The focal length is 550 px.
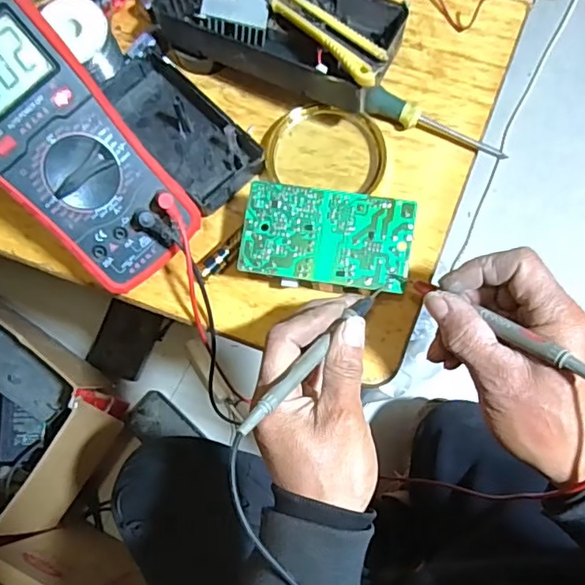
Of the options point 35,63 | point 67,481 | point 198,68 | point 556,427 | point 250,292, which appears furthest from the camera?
point 67,481

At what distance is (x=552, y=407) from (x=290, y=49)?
31.1cm

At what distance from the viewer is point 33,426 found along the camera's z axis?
828 millimetres

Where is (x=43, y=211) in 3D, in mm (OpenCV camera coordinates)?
(-159, -49, 367)

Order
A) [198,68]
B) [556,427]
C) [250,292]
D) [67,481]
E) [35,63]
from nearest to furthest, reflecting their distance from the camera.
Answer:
[556,427]
[35,63]
[250,292]
[198,68]
[67,481]

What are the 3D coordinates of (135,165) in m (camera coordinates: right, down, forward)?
(-0.103, -0.081, 0.381)

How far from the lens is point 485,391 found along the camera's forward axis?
1.004 feet

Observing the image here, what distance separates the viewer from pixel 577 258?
0.96m

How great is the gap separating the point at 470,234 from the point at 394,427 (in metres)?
0.36

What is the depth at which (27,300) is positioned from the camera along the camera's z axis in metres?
1.00

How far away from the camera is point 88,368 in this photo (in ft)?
2.76

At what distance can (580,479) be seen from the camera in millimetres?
295

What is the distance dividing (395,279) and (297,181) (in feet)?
0.38

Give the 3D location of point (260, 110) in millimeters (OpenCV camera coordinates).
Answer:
(-24, -138, 455)

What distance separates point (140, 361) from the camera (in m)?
0.98

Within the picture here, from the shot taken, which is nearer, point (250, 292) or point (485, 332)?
point (485, 332)

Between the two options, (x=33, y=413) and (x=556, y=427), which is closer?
(x=556, y=427)

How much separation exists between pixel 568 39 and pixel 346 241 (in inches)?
35.41

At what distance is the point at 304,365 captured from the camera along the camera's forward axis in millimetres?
323

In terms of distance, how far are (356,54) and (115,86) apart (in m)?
0.19

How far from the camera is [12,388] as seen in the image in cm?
83.2

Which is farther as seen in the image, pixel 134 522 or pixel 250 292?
pixel 134 522

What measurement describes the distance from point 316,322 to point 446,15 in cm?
28.6
